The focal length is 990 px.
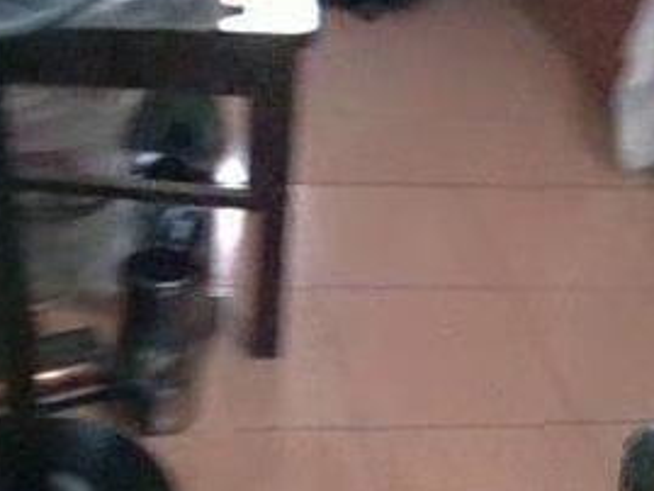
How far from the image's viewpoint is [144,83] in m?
0.990

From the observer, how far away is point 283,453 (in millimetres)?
1085

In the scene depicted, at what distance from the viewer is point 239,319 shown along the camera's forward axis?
1275 millimetres

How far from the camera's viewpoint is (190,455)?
1067mm

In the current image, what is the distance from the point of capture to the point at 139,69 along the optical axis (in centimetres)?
97.9

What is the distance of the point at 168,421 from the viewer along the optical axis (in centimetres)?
108.0

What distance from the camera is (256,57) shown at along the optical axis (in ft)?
3.238
